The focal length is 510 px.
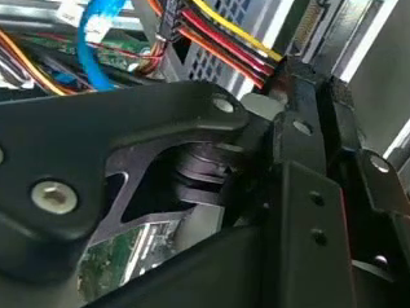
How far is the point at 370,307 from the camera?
84 mm

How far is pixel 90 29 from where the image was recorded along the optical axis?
0.263 meters

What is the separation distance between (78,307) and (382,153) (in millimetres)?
192

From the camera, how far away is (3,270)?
7.4cm

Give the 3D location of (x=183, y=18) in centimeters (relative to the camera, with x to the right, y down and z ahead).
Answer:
(-0.7, -4.2, 16.0)

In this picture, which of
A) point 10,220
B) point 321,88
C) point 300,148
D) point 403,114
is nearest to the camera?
point 10,220

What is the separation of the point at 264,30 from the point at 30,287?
0.135 meters

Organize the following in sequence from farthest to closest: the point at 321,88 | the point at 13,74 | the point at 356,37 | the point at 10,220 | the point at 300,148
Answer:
the point at 13,74 > the point at 356,37 > the point at 321,88 > the point at 300,148 > the point at 10,220

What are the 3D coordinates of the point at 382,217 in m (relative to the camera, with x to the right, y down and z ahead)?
(0.037, 0.013, 0.104)

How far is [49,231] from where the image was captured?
0.235 ft

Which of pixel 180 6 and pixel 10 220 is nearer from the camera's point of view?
pixel 10 220

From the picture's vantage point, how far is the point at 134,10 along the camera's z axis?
30.8cm

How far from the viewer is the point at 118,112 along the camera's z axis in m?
0.098

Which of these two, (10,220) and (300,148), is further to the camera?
(300,148)

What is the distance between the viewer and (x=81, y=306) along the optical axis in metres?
0.076

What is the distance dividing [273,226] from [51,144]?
0.038 metres

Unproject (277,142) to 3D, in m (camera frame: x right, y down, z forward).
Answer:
(0.016, -0.002, 0.111)

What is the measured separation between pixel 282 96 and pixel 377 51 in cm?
14.1

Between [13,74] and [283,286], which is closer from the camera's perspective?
[283,286]

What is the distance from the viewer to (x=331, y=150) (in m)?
0.131

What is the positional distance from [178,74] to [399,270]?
0.185m

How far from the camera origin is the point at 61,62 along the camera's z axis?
0.265 meters

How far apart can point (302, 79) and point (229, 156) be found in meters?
0.046
